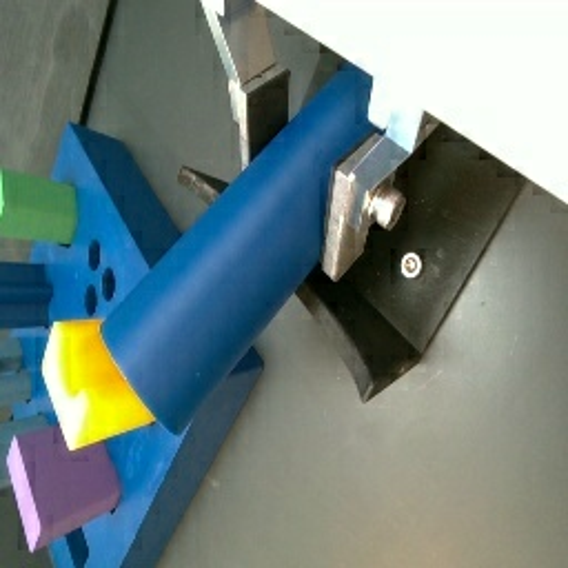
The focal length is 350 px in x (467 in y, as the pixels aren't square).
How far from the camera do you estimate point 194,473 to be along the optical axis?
0.802ft

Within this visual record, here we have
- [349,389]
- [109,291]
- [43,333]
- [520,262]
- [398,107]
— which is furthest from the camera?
[43,333]

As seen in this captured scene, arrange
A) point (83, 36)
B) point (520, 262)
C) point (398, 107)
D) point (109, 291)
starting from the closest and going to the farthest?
point (398, 107) → point (520, 262) → point (109, 291) → point (83, 36)

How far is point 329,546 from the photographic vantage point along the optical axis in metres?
0.204

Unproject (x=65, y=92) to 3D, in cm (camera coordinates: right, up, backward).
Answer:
(-21.8, 15.0, -35.4)

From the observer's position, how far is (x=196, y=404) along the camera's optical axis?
0.385 feet

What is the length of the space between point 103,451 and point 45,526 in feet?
0.166

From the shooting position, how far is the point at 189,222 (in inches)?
10.88

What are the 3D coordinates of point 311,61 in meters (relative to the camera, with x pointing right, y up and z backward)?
(0.021, 0.105, -0.215)

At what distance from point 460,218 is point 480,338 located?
0.142 ft

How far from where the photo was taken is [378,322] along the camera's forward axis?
167 mm

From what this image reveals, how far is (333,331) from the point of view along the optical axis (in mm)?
137

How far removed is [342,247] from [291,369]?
0.342 feet

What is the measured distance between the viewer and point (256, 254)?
12.2cm

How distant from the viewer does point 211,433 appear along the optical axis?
230mm

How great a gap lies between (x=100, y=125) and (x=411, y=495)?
1.213 feet

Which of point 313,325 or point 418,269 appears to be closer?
point 418,269

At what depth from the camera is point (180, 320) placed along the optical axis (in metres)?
0.109

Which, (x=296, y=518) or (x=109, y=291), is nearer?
(x=296, y=518)

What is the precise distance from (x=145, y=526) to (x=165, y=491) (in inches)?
1.12

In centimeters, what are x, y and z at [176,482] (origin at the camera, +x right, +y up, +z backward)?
(-6.7, -9.8, -23.1)

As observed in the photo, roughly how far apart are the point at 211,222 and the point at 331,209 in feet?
0.142

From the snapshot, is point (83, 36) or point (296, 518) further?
point (83, 36)
